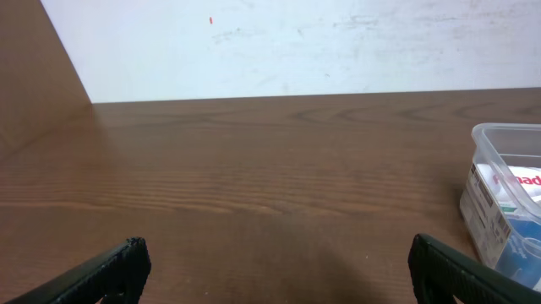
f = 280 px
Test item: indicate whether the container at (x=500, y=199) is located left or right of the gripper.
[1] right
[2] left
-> [1]
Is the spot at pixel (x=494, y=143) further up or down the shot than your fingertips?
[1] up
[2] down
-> [1]
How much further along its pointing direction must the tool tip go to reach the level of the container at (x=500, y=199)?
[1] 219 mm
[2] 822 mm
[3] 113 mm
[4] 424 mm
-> [3]
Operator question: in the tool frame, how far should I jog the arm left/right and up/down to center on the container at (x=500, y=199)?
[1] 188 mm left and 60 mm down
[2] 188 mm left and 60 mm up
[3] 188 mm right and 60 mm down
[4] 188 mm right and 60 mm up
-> [3]
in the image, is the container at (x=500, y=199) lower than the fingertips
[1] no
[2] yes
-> [1]
